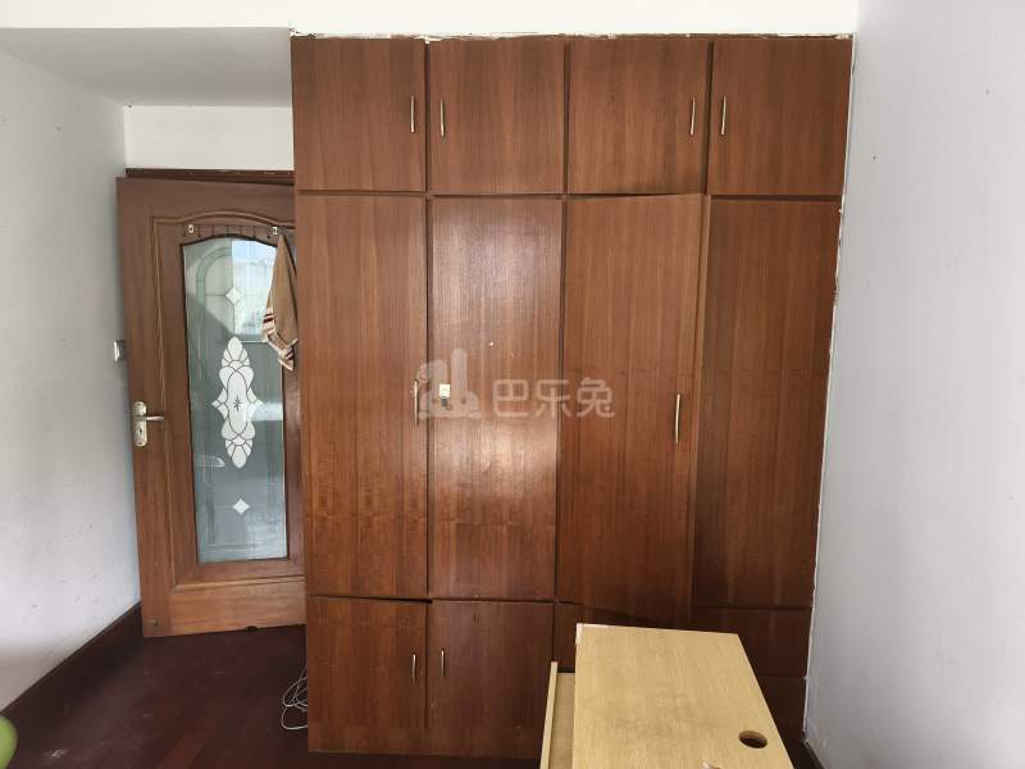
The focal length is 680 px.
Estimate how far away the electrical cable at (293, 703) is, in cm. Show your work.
Endpoints: (302, 669), (302, 731)
True size ~ 23.7 cm
Size in the image = 731 - 669 = 62 px
Distance = focal length * true size / size in the image = 680 * 23.7 / 62 = 259.9 cm
